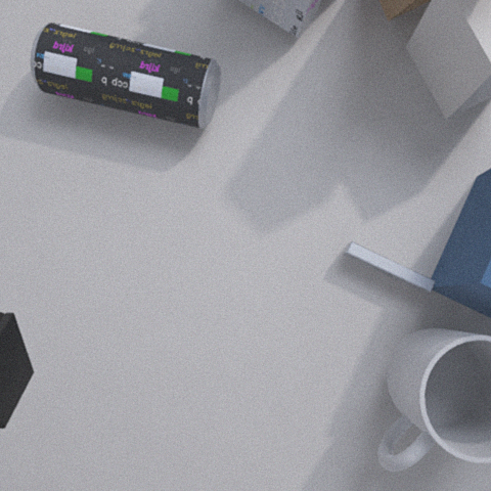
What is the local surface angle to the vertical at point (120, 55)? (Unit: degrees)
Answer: About 79 degrees
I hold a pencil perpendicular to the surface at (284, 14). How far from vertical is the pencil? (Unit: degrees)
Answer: About 71 degrees
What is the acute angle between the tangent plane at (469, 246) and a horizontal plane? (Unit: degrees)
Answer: About 90 degrees
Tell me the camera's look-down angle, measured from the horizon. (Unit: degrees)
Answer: About 84 degrees
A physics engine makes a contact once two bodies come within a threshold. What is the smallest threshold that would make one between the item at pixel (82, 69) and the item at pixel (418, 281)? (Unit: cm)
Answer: About 14.4 cm
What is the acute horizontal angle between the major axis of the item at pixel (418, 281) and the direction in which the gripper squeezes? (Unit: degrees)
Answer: About 27 degrees
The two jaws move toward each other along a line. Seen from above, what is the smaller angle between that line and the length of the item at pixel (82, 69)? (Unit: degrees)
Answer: About 14 degrees
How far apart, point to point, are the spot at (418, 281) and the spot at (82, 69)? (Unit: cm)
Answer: About 29.6 cm
